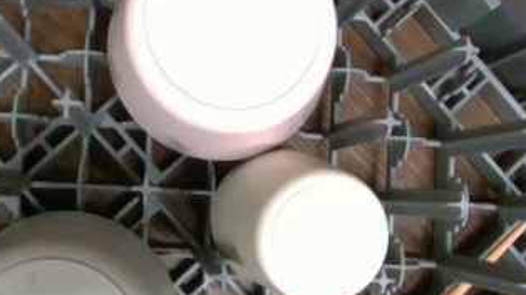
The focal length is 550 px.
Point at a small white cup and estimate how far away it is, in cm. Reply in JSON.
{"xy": [299, 217], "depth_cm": 22.3}
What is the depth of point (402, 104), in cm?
34.2
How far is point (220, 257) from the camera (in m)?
0.301
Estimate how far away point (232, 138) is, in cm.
25.6
